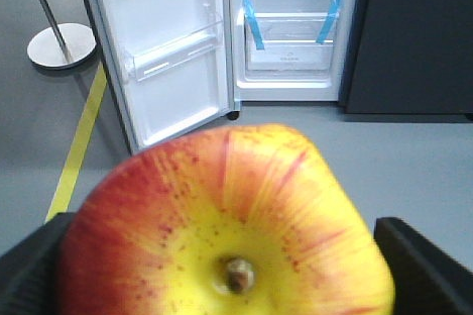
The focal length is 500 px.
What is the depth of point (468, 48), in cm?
144.5
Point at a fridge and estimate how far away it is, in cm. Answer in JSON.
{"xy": [219, 1], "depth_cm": 132.4}
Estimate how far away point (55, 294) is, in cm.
9.8
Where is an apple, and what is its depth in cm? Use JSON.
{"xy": [222, 263], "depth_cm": 10.3}
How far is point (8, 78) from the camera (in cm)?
192.8
